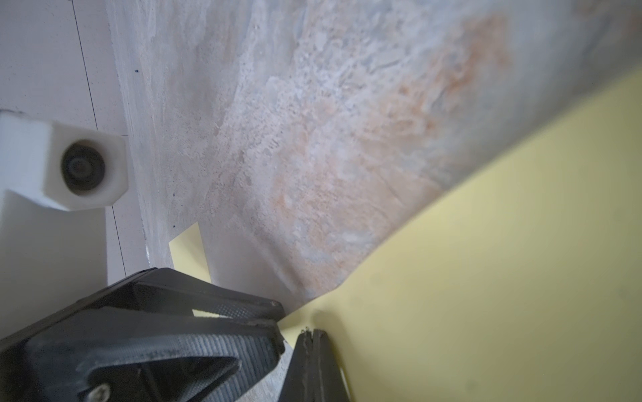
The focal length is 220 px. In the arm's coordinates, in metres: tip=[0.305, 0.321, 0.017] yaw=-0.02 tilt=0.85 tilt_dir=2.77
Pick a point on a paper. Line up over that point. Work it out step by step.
Paper: at (487, 278)
Spot straight below the gripper: (321, 335)
Error right in the image ~ 0.052 m
Error up in the image ~ 0.044 m
Image right, in the arm's axes = (cos(yaw), sin(yaw)) = (cos(-0.02), sin(-0.02)) = (1.000, -0.020)
Image up, in the arm's axes = (-sin(yaw), cos(yaw)) = (0.020, 1.000)
Move = error right * image right + error up * image up = 0.052 * (1.000, -0.020) + 0.044 * (0.020, 1.000) = (0.053, 0.043) m
New position = tip + move = (0.305, 0.321) + (0.053, 0.043) = (0.358, 0.364) m
Length of the move = sqrt(0.053**2 + 0.043**2) = 0.068 m
Lined up before the move (within 0.02 m)? 0.068 >= 0.02, so no
